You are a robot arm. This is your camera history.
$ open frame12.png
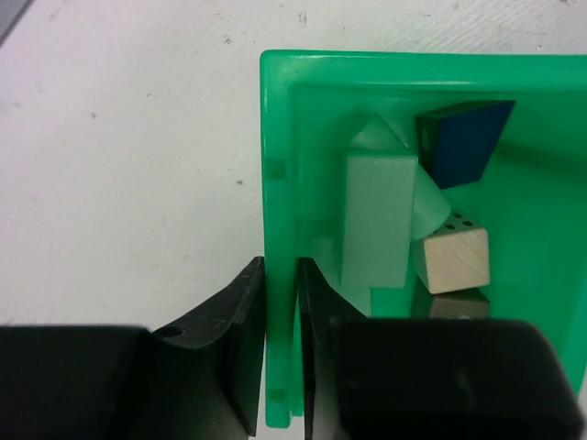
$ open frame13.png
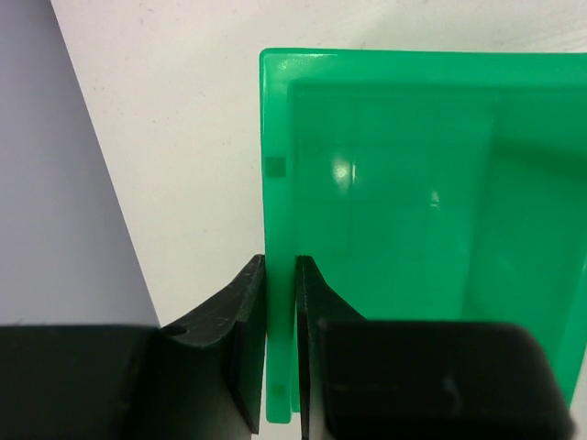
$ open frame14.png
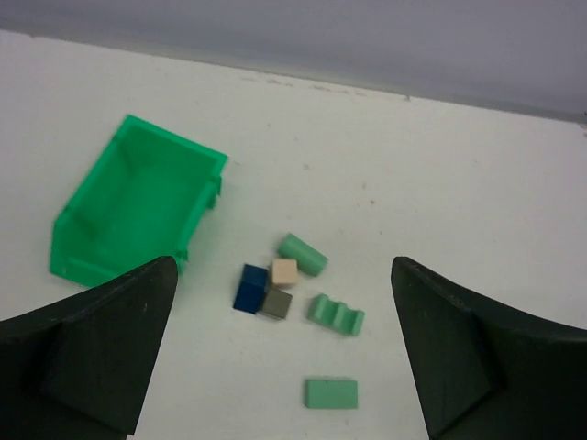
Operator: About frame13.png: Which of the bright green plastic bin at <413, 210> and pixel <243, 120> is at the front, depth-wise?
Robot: The bright green plastic bin at <413, 210>
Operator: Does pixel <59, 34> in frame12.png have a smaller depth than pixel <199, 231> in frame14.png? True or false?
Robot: True
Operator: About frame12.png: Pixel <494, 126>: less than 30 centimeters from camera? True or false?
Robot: True
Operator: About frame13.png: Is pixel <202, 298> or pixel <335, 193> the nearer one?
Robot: Pixel <335, 193>
